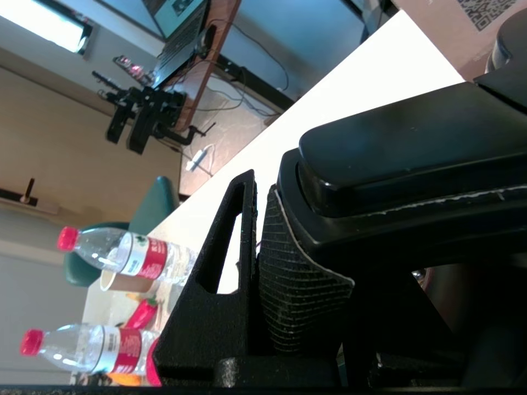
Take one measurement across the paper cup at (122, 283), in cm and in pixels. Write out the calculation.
Physical size ≈ 9.8 cm
Endpoints: (100, 279), (151, 289)
Size in the image = √((151 − 100)² + (289 − 279)²) = 52 px
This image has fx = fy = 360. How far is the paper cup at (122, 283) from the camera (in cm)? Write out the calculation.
Distance from the camera = focal length × physical size / size in the image = 360 × 9.8 / 52 = 67.8 cm
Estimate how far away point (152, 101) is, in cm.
104.5
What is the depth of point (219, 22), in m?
1.055
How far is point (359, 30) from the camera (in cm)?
160.7
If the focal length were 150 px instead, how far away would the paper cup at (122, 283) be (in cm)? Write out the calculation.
Distance from the camera = focal length × physical size / size in the image = 150 × 9.8 / 52 = 28.3 cm
